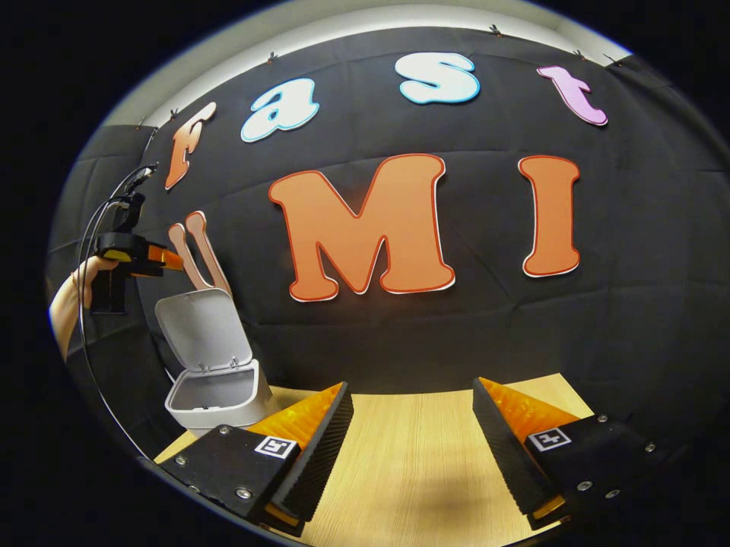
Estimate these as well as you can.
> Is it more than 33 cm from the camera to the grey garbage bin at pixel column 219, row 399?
Yes
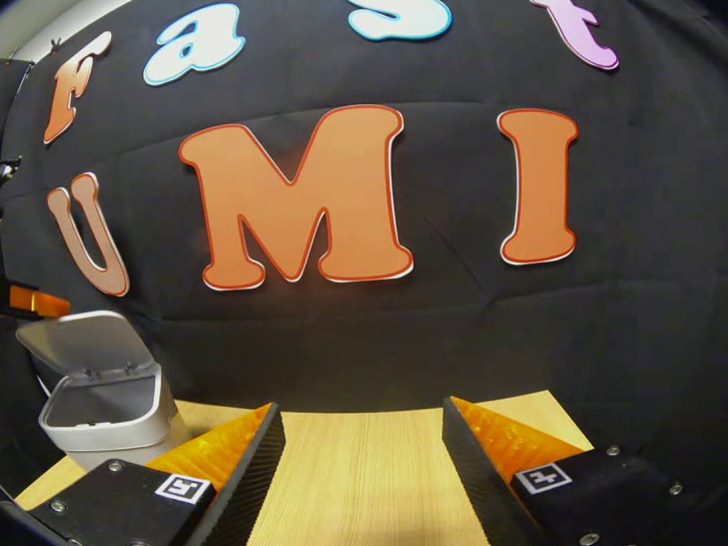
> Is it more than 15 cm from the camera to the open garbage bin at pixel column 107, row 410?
Yes
